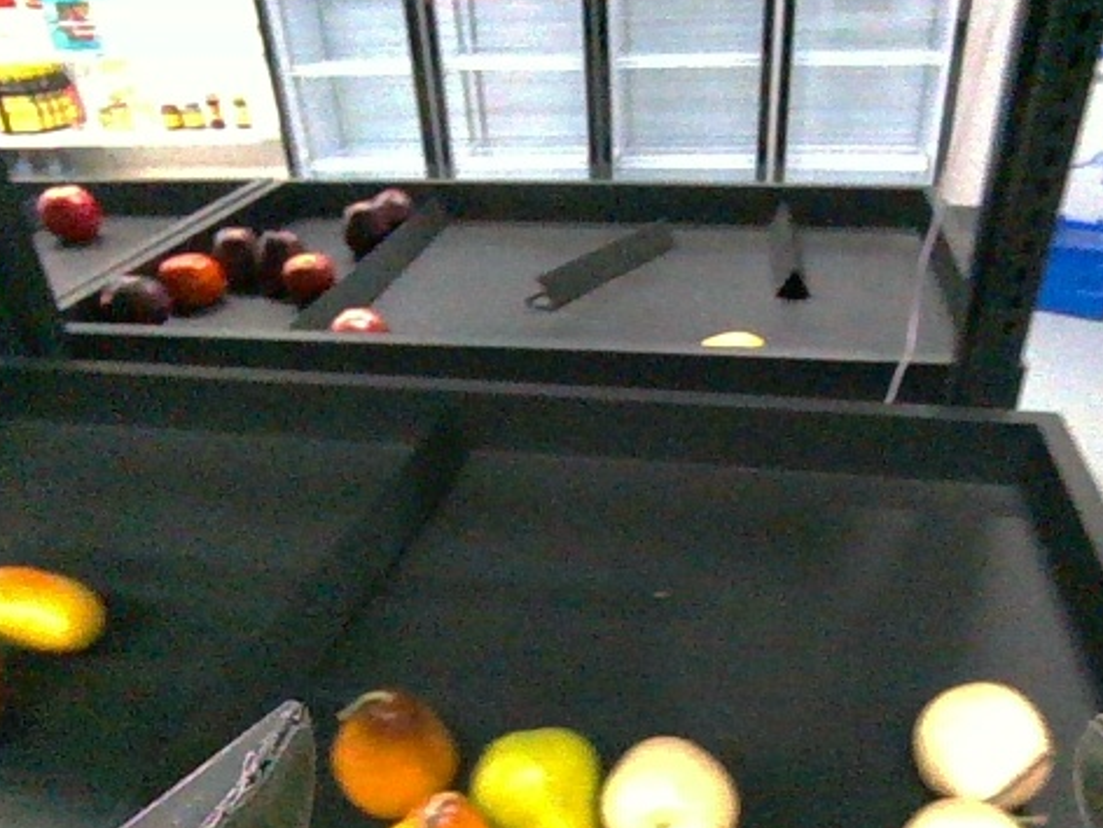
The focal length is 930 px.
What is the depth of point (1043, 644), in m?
0.719
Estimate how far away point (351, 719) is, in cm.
59.1
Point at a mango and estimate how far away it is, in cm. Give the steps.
Pixel: (33, 609)
Edges: (26, 649), (42, 569)
Apparent span = sqrt((42 - 26)**2 + (649 - 569)**2) = 82 px
Real span ~ 6.6 cm
Depth = focal length * real span / apparent span = 930 * 6.6 / 82 = 74.9 cm
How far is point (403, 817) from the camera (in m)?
0.576
